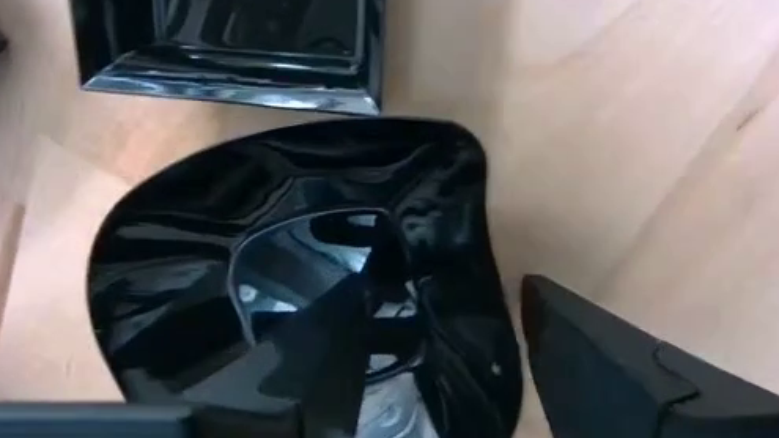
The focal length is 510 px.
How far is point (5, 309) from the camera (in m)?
0.149
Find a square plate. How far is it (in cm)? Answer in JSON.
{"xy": [239, 3], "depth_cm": 10.3}
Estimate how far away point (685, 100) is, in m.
0.095
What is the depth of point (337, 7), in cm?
9.9
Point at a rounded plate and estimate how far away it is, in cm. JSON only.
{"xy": [293, 271], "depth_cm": 10.1}
